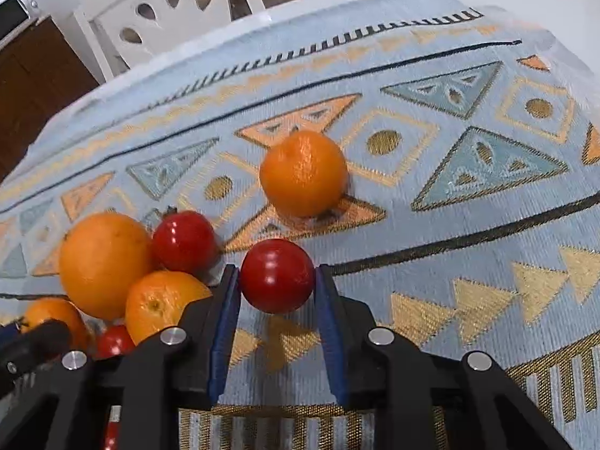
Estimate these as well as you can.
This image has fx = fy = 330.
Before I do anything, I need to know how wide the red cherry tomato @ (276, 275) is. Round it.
Close to 3 centimeters.

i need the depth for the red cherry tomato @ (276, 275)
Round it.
Depth: 11 centimeters.

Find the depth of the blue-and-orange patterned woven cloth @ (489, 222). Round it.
12 centimeters.

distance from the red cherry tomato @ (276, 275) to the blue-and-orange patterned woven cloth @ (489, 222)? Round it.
roughly 10 centimeters

